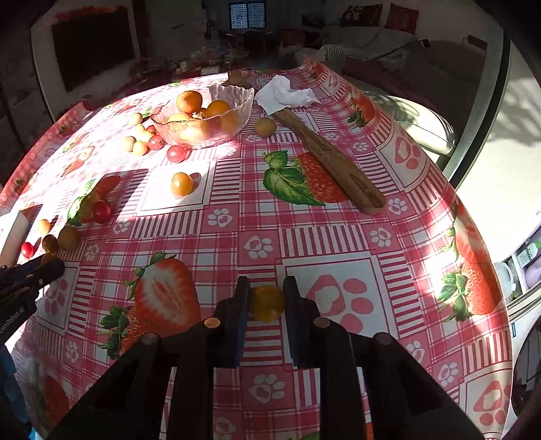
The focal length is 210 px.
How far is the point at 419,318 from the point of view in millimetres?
105

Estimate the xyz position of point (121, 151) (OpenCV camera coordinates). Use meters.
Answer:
(-0.215, -0.120, 0.241)

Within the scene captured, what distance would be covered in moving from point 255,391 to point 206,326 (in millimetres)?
56

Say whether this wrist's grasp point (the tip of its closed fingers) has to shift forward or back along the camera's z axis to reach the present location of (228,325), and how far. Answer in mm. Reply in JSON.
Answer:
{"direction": "back", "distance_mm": 50}

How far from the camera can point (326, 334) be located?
0.07 m

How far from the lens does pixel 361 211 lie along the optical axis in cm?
16.0

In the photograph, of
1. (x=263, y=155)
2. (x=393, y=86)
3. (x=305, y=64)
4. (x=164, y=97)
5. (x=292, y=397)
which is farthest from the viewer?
(x=393, y=86)

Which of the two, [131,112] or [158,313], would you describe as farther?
[131,112]

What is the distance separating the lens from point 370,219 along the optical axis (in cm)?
15.6

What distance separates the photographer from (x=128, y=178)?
0.651 feet

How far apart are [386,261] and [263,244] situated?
93mm

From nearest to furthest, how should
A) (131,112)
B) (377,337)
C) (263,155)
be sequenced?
(377,337) → (263,155) → (131,112)

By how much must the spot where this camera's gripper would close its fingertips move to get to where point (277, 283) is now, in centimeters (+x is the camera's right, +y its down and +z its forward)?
(0.6, -0.3, 0.0)

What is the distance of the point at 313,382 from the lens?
92 millimetres

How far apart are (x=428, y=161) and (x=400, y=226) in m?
0.06

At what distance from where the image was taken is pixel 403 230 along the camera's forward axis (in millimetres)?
145

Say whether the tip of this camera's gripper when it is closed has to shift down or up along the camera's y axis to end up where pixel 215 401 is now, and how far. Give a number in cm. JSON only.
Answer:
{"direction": "down", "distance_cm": 5.9}

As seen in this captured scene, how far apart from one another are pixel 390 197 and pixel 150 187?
233 mm

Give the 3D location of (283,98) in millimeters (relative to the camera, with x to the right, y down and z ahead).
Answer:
(26, -192, 257)

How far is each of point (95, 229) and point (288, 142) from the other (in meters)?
0.23

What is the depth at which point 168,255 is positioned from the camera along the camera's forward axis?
0.462ft

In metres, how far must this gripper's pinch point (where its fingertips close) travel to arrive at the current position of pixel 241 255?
0.03

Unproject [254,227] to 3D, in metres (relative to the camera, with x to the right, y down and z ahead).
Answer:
(-0.008, -0.003, 0.154)

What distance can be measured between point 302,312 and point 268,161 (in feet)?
0.51

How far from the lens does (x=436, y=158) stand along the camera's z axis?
22.52 inches

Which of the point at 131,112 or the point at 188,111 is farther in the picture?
the point at 131,112

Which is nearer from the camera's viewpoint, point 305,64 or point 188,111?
point 188,111
